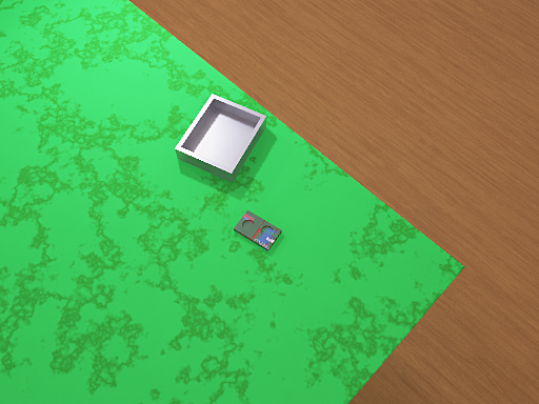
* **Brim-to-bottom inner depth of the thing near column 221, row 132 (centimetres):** 2.8 centimeters
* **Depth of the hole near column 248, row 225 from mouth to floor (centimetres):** 0.3 centimeters
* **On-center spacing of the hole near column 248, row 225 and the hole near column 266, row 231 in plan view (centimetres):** 3.6 centimeters
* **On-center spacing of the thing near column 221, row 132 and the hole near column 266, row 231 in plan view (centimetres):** 21.7 centimeters
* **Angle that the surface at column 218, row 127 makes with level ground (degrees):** 0 degrees
